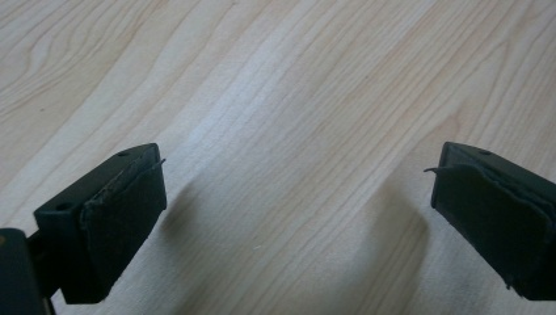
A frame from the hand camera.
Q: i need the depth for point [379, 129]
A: 0.113m
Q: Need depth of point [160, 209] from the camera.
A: 0.093m
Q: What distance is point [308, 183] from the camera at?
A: 0.104m
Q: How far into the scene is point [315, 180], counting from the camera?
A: 0.104m
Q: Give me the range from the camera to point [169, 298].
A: 0.089m
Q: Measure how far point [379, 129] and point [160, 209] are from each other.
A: 0.086m
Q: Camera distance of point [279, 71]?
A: 0.123m
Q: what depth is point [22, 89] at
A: 0.117m
